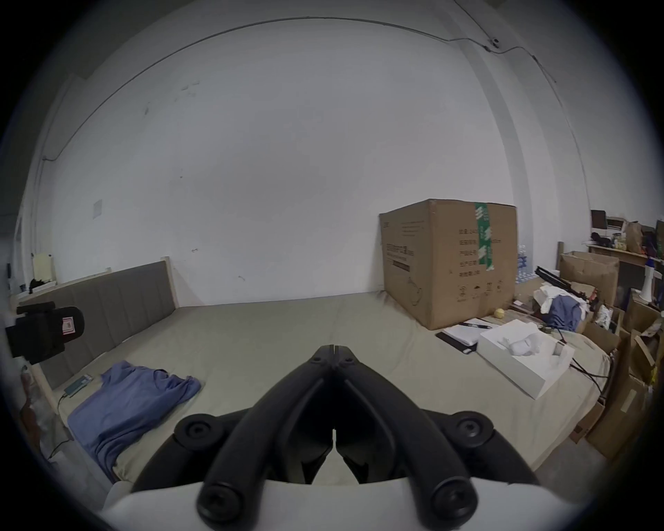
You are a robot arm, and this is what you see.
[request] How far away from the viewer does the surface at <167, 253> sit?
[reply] Around 112.1 cm.
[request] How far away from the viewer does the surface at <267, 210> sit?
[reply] Around 113.7 cm.
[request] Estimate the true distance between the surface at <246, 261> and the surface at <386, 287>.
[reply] Around 90.5 cm.
